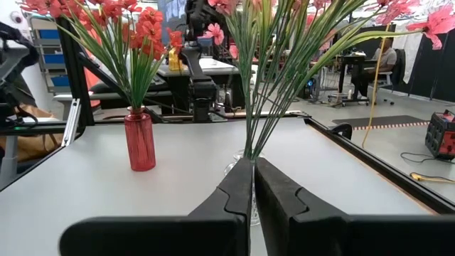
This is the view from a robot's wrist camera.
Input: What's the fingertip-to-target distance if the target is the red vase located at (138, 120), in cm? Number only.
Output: 41.4
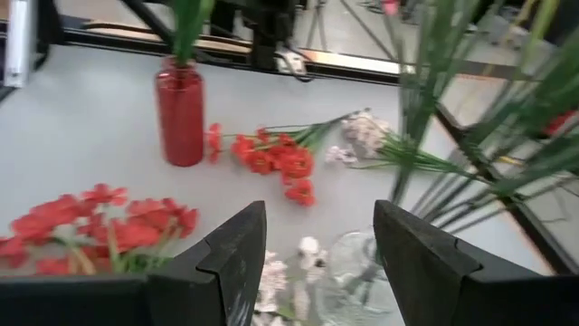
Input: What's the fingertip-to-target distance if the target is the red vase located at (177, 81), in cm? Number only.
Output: 26.6
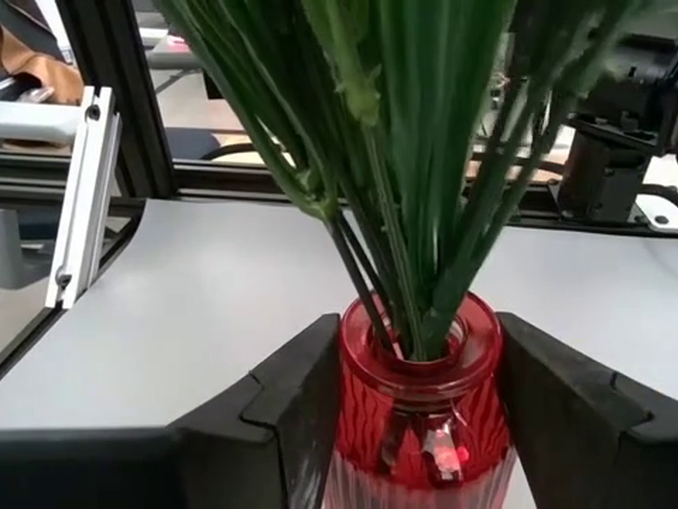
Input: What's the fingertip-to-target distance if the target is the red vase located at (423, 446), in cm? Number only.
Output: 2.6
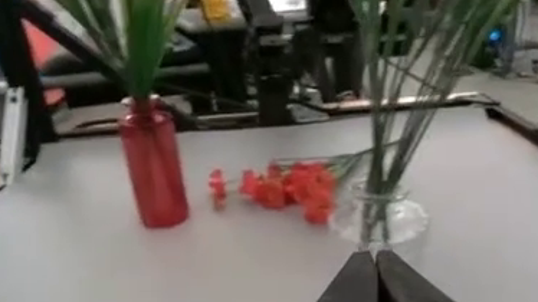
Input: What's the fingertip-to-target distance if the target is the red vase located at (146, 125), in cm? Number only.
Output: 41.6
